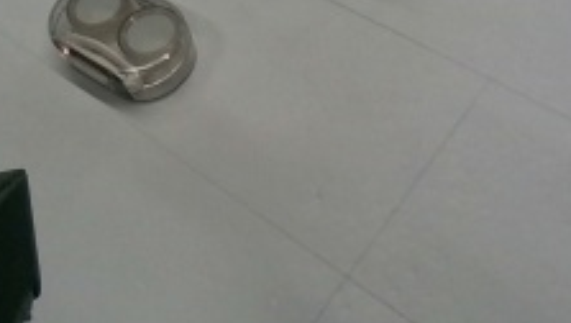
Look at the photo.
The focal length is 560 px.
does the camera sit more than 10 in from the oval case
no

How far away from the viewer does point (369, 126) sit? [inches] Number only.
8.3

Kindly provide the distance between point (398, 29) and point (400, 98). [inches] Number only.
1.3

